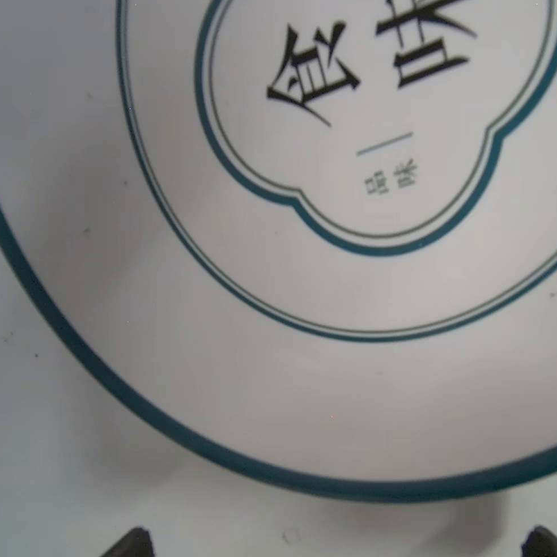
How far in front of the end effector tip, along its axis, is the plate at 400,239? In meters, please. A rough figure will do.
0.03 meters
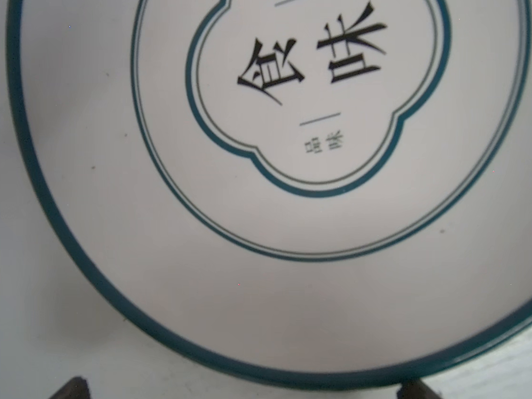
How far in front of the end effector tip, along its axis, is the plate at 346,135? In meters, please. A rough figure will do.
0.04 meters
